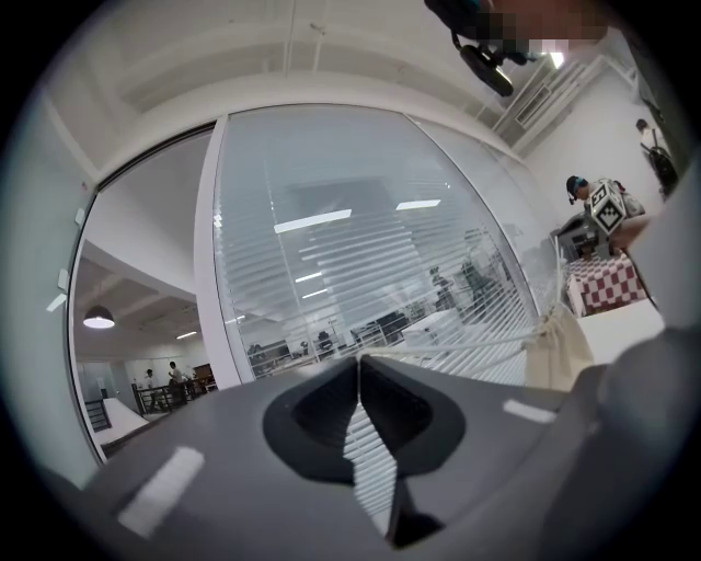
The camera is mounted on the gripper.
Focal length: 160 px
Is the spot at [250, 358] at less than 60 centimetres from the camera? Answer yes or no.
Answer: Yes
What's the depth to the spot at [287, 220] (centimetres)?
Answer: About 39.7 centimetres
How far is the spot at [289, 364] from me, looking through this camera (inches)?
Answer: About 12.0 inches
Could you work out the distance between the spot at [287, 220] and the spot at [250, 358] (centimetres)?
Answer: About 33.5 centimetres
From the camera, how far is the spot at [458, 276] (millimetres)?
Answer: About 478 millimetres
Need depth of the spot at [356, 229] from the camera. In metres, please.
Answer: About 0.439 metres
